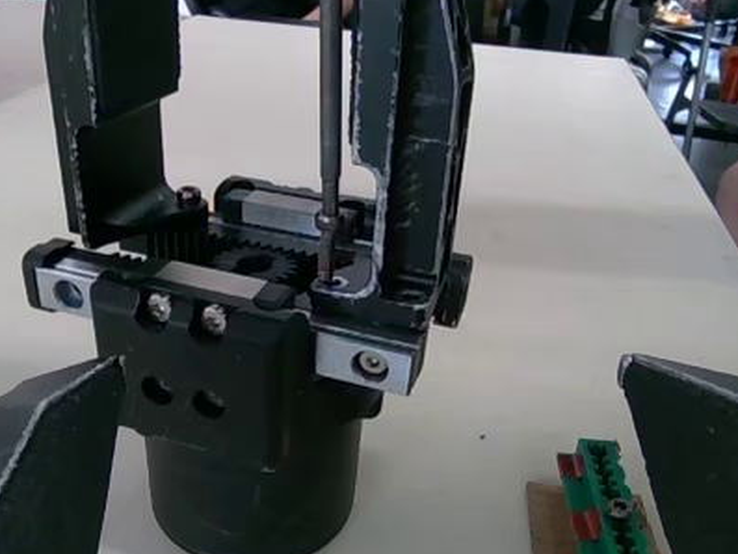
Operator: How far from the camera would you say the point at 149,415 is?
Robot: It's 12.8 cm away.
Operator: Give me the range from the camera to the point at 328,445.
Robot: About 14.1 cm from the camera.
Operator: Find the depth of the point at 101,454.
Robot: Maybe 8.8 cm.
Operator: Is the point at 162,274 nearer to the camera than the point at 653,460, or the other way round?
Robot: Closer: the point at 653,460
Operator: In this photo, does the point at 701,231 lie less than 60 cm from the point the shot was taken from?
Robot: yes
